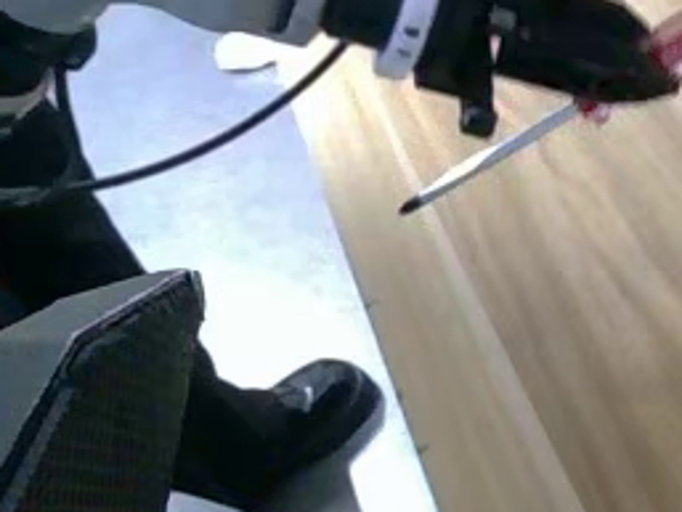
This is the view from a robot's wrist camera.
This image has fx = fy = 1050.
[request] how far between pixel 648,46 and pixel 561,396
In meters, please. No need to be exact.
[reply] Approx. 0.15 meters
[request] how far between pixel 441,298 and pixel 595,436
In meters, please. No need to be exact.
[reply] Approx. 0.12 meters
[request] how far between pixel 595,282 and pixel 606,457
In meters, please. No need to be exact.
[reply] Approx. 0.09 meters
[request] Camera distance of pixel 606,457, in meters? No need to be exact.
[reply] Approx. 0.40 meters
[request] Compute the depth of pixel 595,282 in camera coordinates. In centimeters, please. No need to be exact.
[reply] Approx. 46 centimeters
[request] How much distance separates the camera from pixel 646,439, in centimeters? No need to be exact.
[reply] Approx. 40 centimeters
